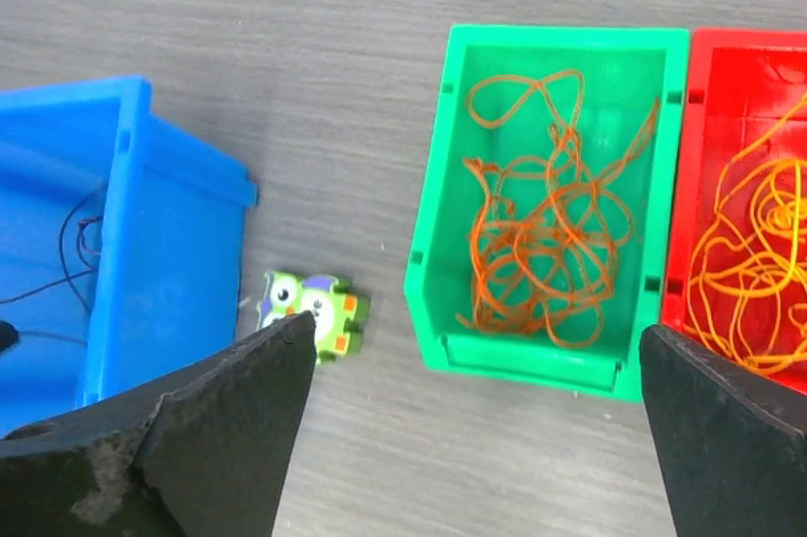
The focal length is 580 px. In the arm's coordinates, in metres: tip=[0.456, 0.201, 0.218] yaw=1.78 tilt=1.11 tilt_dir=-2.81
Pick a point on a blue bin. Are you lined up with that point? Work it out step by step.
Blue bin: pixel (45, 156)
Where the gripper would land, going straight down: (550, 362)
Error right in the image ≈ -0.334 m
Error up in the image ≈ 0.139 m
Image right, in the arm's axes = (cos(yaw), sin(yaw)) = (cos(1.78), sin(1.78)) = (-0.208, 0.978)
Image up, in the arm's axes = (-sin(yaw), cos(yaw)) = (-0.978, -0.208)
Move = error right * image right + error up * image up = -0.334 * (-0.208, 0.978) + 0.139 * (-0.978, -0.208) = (-0.066, -0.356) m
Target = tip + move = (0.456, 0.201) + (-0.066, -0.356) = (0.390, -0.155) m
Length of the move = sqrt((-0.066)^2 + (-0.356)^2) = 0.362 m
Lined up (within 0.02 m)? 0.362 >= 0.02, so no
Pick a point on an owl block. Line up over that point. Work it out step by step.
Owl block: pixel (315, 293)
Where the gripper would land, going straight down: (550, 362)
Error right in the image ≈ -0.151 m
Error up in the image ≈ 0.046 m
Image right, in the arm's axes = (cos(yaw), sin(yaw)) = (cos(1.78), sin(1.78)) = (-0.208, 0.978)
Image up, in the arm's axes = (-sin(yaw), cos(yaw)) = (-0.978, -0.208)
Move = error right * image right + error up * image up = -0.151 * (-0.208, 0.978) + 0.046 * (-0.978, -0.208) = (-0.014, -0.157) m
Target = tip + move = (0.456, 0.201) + (-0.014, -0.157) = (0.442, 0.044) m
Length of the move = sqrt((-0.014)^2 + (-0.157)^2) = 0.158 m
Lined up before the move (within 0.02 m)? 0.158 >= 0.02, so no
